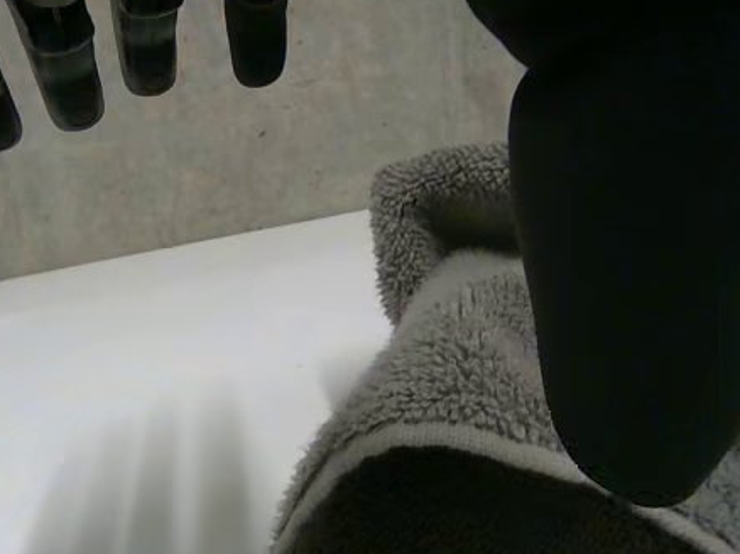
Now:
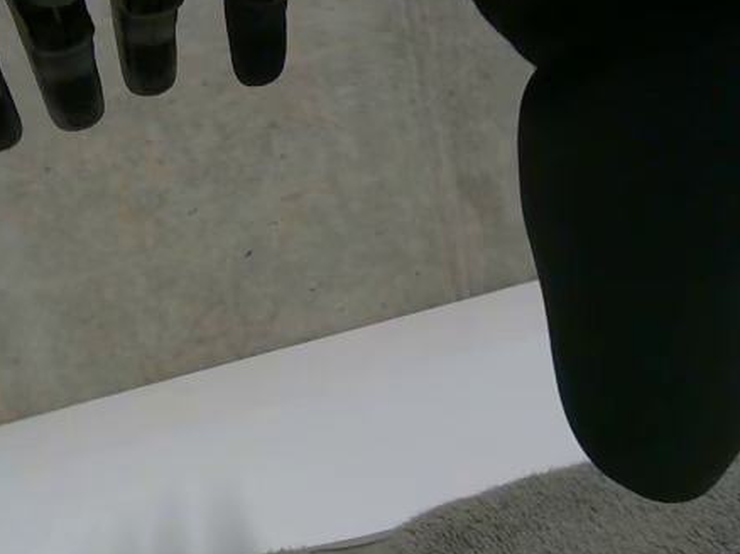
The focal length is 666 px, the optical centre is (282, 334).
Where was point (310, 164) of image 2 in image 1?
[324, 52]
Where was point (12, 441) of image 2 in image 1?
[41, 287]
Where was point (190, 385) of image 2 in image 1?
[200, 251]
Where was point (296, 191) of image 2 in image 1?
[310, 77]
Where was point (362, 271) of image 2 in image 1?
[366, 158]
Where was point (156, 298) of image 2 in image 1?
[174, 169]
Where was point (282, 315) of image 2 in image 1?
[289, 194]
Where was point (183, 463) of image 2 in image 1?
[187, 308]
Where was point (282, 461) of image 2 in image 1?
[271, 309]
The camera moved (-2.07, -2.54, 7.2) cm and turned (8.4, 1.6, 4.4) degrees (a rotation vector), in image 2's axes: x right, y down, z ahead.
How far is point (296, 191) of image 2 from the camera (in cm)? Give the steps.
Match in image 1: (310, 77)
Lens distortion: small
Corrected for the turn = (310, 77) rotated by (-8.4, -1.6, -4.4) degrees = (275, 183)
Shift in x = 275 - 296 = -21 px
Pixels from centre = 275 - 282 = -7 px
Depth = (focal length × move right - pixels from centre × move ahead) / shift = (666 × (-2.07) - (-7) × 7.2) / (-21) = (-1378.62 - (-50.4)) / (-21) = -1328.22 / (-21) = 63.2 cm
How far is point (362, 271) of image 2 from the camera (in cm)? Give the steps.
Match in image 1: (366, 158)
Lens distortion: small
Corrected for the turn = (366, 158) rotated by (-8.4, -1.6, -4.4) degrees = (335, 255)
Shift in x = 335 - 362 = -27 px
Pixels from centre = 335 - 282 = 53 px
Depth = (focal length × move right - pixels from centre × move ahead) / shift = (666 × (-2.07) - 53 × 7.2) / (-27) = (-1378.62 - 381.6) / (-27) = -1760.22 / (-27) = 65.2 cm
